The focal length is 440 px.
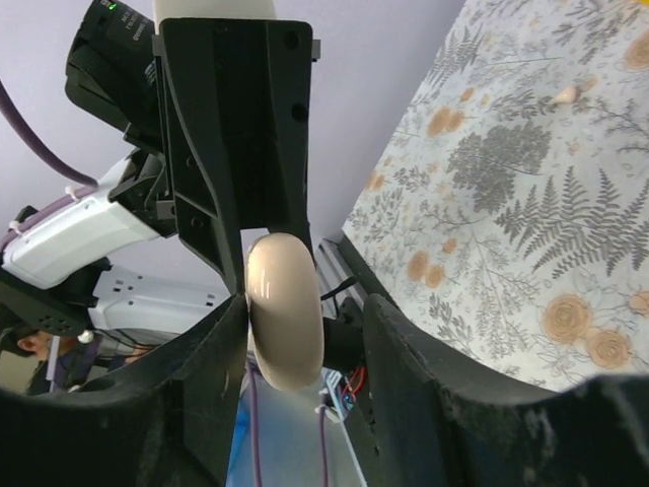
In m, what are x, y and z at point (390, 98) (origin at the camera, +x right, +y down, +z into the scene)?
(0.115, -0.253, 0.773)

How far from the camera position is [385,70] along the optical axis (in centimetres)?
75.1

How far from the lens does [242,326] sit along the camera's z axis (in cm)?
13.2

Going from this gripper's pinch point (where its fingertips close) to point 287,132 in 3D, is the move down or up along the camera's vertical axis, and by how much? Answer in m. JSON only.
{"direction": "up", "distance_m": 0.068}

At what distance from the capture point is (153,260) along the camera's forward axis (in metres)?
0.777

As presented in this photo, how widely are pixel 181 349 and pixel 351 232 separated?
0.659 metres

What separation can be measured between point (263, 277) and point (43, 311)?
1.348 ft

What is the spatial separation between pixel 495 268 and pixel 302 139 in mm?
309

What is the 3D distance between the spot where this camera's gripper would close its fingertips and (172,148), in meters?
0.106

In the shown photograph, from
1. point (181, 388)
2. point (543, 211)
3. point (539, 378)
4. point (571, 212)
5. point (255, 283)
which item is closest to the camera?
point (181, 388)

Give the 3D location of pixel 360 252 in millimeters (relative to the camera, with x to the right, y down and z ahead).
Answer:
(56, 14, 696)

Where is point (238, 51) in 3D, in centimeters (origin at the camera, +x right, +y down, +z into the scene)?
(-3.9, -8.8, 19.8)

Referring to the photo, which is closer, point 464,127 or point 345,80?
point 464,127

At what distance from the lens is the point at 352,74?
0.740 metres

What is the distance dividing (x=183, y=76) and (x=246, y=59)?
3.4 cm

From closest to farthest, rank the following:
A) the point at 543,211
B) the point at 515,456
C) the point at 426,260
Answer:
the point at 515,456, the point at 543,211, the point at 426,260

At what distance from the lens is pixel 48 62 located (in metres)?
0.620

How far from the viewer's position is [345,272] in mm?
715

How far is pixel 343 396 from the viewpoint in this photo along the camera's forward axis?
0.586m

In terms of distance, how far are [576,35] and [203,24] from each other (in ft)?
1.392

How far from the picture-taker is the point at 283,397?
75.2 centimetres

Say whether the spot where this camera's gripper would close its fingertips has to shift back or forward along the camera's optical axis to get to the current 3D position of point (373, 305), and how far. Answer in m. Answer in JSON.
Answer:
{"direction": "back", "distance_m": 0.020}

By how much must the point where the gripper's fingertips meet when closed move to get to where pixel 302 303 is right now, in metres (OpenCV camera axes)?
(0.000, -0.001, -0.012)

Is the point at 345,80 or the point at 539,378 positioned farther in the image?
the point at 345,80

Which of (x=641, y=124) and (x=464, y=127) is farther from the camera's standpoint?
(x=464, y=127)

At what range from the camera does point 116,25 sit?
10.59 inches

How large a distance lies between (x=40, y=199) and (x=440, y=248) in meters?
0.630
